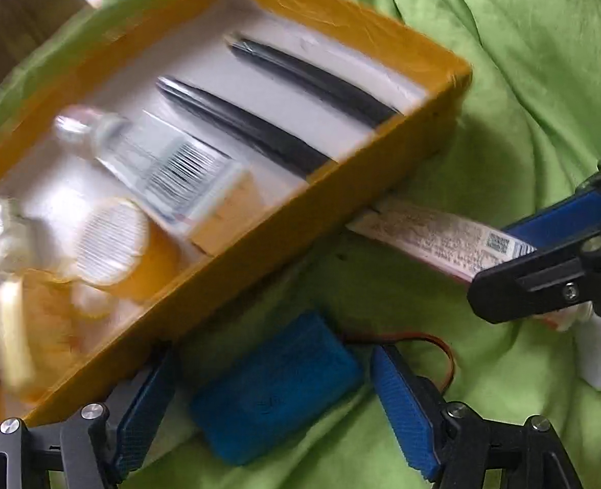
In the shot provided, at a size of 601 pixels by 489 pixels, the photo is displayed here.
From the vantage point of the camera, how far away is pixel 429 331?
0.110 meters

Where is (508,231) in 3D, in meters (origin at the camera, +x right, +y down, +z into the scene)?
(0.074, -0.006, 0.094)

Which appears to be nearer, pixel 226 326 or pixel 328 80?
pixel 226 326

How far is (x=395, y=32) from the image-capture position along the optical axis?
5.05 inches

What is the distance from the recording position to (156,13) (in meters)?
0.180

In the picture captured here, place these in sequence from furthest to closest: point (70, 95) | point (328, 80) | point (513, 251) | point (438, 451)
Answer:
point (70, 95) > point (328, 80) > point (513, 251) > point (438, 451)

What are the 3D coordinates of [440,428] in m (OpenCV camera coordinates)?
(0.036, 0.045, 0.064)

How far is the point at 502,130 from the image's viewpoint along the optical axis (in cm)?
12.6

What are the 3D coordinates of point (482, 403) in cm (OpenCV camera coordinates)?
(7.1, 5.9, 9.5)

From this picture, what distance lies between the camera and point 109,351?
0.079 metres

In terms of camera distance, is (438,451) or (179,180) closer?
(438,451)

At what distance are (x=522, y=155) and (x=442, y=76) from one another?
0.053 metres

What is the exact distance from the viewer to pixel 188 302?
9.0 cm

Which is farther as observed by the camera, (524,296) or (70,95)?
(70,95)

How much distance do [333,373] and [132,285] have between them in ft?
0.248

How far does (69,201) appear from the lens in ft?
0.521

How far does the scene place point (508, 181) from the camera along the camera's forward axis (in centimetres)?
12.1

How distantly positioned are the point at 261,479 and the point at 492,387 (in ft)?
0.309

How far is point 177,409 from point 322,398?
0.056 m

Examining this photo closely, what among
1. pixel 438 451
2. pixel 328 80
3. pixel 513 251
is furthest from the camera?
pixel 328 80

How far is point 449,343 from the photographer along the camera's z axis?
107 mm

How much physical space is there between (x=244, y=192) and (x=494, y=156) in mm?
116

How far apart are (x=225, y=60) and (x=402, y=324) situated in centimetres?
19.1
